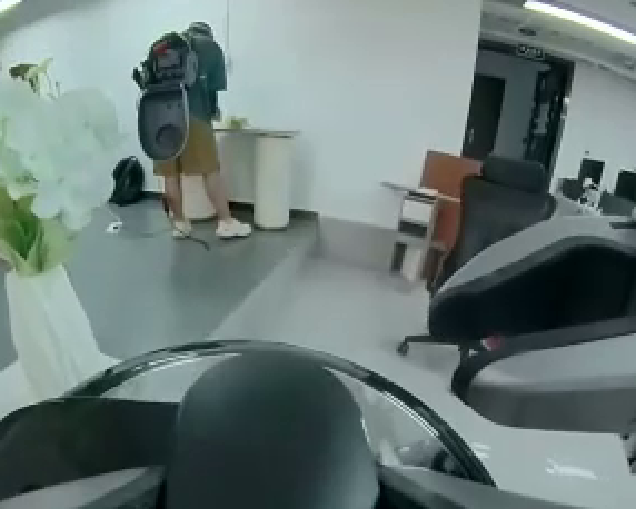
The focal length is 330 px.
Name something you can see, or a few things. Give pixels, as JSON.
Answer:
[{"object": "lid", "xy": [403, 430]}]

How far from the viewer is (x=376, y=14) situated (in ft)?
7.81

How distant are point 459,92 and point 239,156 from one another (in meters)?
1.81

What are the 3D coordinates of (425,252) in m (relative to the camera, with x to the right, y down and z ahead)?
(0.777, -0.024, 2.424)

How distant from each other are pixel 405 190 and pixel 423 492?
2716 mm

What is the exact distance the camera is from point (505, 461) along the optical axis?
1.20m

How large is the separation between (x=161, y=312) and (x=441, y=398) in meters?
1.42

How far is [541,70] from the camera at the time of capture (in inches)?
164.79

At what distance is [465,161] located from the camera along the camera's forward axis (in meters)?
2.44

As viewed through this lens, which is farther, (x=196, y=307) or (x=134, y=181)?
(x=134, y=181)

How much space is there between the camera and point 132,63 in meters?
2.81

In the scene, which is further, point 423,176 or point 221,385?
point 423,176

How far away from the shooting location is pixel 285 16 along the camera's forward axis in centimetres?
249.2

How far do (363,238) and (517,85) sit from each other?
369.0cm

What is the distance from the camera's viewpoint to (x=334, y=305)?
6.906ft

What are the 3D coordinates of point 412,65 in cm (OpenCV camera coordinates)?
(74.0, -144.6, 245.6)

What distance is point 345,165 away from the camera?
109.64 inches

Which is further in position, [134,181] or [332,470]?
[134,181]
